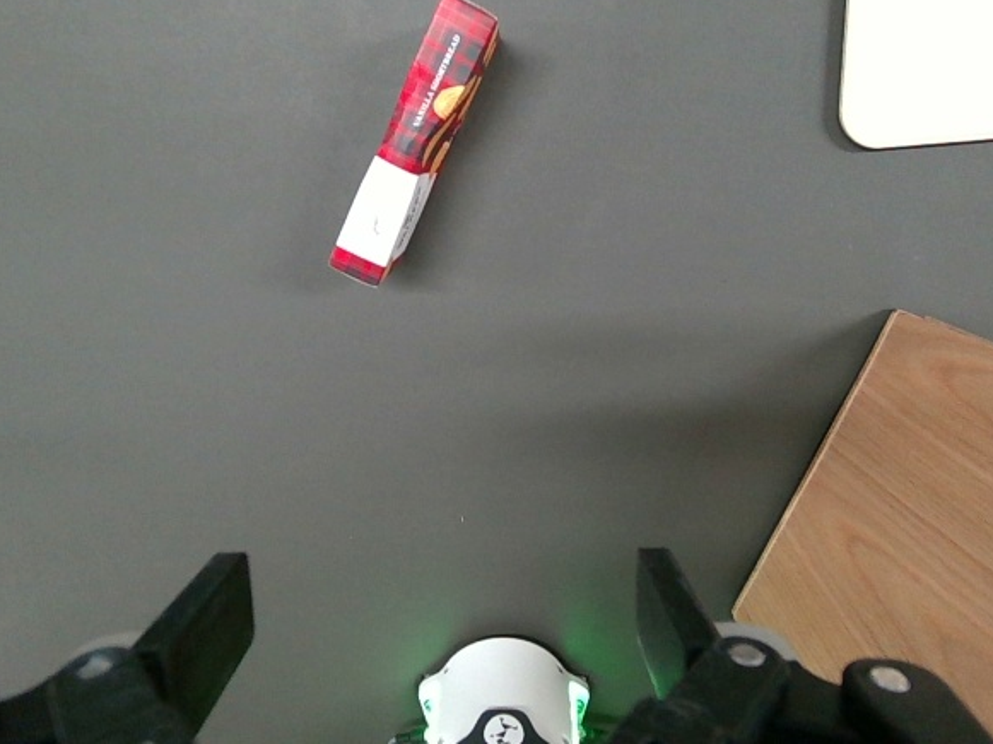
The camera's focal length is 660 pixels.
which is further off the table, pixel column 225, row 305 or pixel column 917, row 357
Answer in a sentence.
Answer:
It's pixel column 917, row 357.
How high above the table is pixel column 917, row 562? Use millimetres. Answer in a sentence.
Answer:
Its height is 172 mm.
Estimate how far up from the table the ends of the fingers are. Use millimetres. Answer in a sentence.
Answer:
The drop is 454 mm.
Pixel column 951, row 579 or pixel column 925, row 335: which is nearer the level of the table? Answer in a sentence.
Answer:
Pixel column 925, row 335 is lower.
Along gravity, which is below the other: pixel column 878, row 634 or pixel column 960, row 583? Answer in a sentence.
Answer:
It's pixel column 878, row 634.
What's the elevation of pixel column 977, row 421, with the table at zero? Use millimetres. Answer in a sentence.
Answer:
It's 140 mm up.
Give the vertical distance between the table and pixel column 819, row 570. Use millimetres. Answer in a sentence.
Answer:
Its height is 93 mm.
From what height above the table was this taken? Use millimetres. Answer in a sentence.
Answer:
It's 593 mm up.
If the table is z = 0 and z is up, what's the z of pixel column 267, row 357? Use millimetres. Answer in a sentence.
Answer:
It's 0 mm up.
